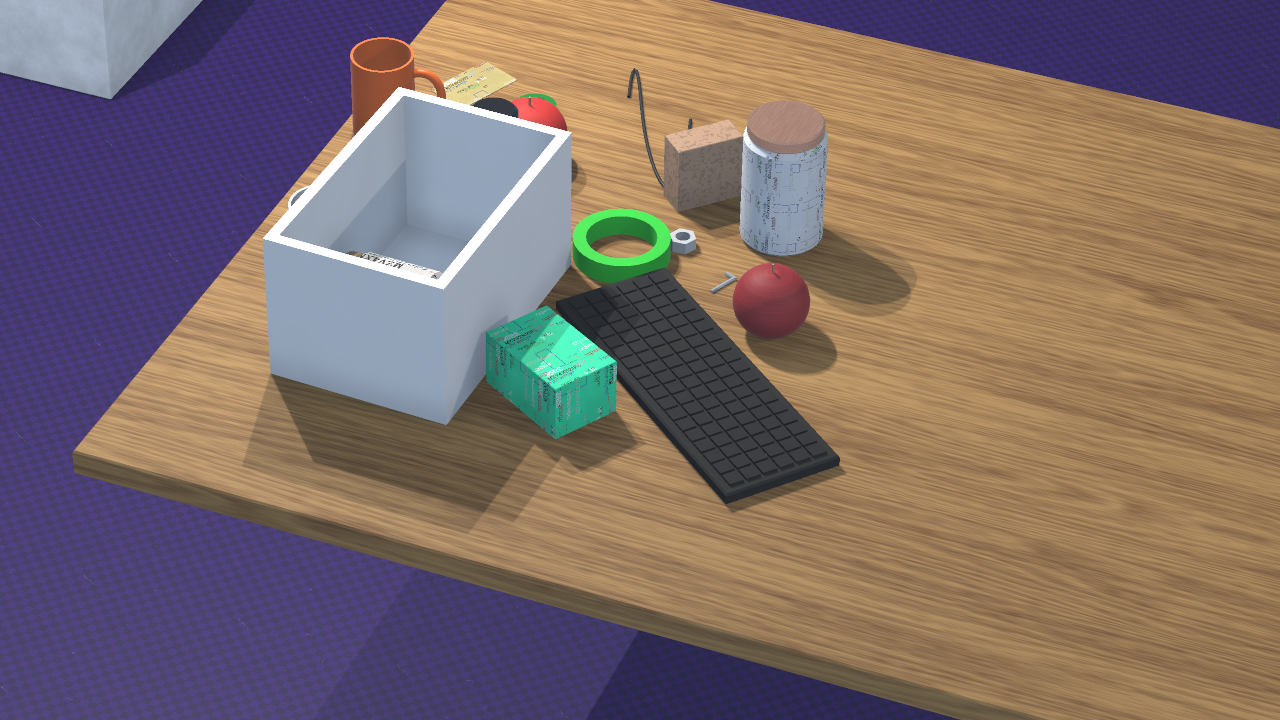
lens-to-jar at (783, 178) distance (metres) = 3.89
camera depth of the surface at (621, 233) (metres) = 3.98
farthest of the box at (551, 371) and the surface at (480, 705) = surface at (480, 705)
